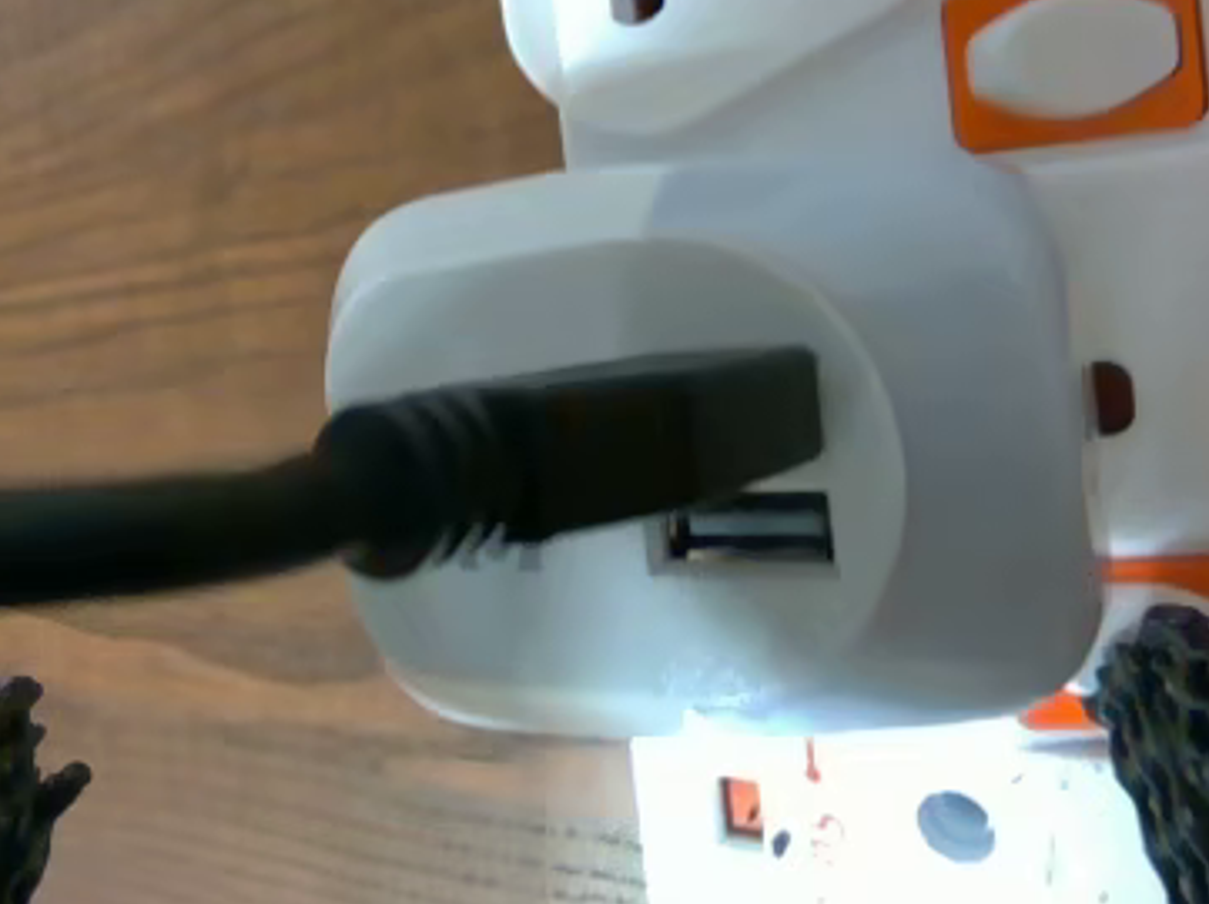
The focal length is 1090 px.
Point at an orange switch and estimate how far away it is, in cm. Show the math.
Location: (1026, 15)
Opposite edges: (950, 70), (1199, 38)
Size in pixels = √((1199 - 950)² + (70 - 38)²) = 251 px
Physical size ≈ 2.1 cm
Depth = focal length × physical size / size in pixels = 1090 × 2.1 / 251 = 9.1 cm
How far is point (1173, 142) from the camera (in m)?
0.095
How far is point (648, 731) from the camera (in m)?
0.090
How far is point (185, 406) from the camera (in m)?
0.195
